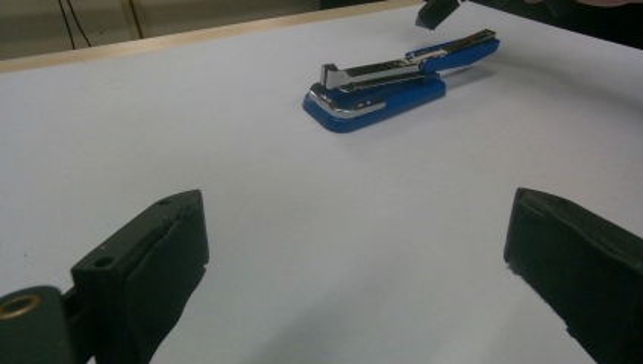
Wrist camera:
Prompt: Work out which of point (32,335) and point (163,241) is closer to the camera.
Response: Point (32,335).

Prompt: How far back from the lens is point (176,291)?
Response: 73mm.

Prompt: Give me the depth of point (577,310).
Response: 70mm.

Prompt: Estimate how far from the lens point (310,81) is.
Response: 316mm.

Prompt: the camera and point (93,140) less than 100mm apart? True or false?
Response: False.

Prompt: I'd like the distance from the camera to point (216,323).
Response: 142mm.

Prompt: Let me check the distance from point (176,291) to point (32,335).
Response: 27mm.

